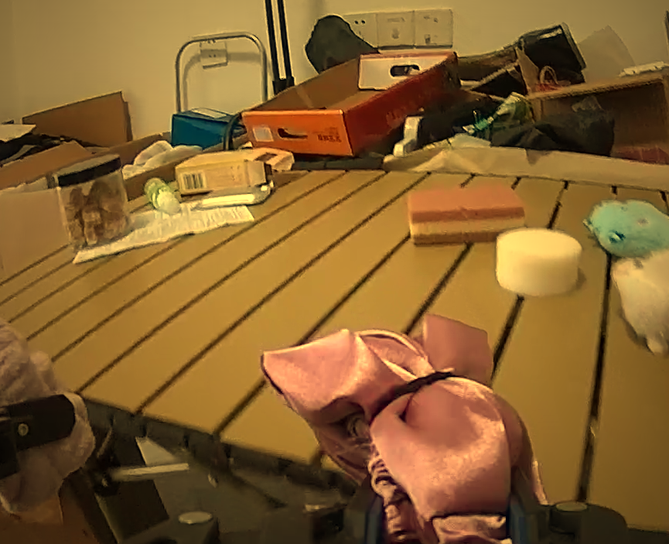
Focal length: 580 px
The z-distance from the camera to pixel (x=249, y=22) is 140 cm.
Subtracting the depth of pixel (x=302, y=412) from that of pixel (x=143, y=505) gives 62 cm.
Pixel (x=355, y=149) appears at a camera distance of 84 cm.
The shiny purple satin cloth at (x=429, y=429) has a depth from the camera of 12 cm.
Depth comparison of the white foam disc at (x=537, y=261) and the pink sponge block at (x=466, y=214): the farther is the pink sponge block.
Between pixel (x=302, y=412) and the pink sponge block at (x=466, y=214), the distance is 38 cm.
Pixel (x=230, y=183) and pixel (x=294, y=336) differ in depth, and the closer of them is pixel (x=294, y=336).
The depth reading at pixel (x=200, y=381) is 34 cm.
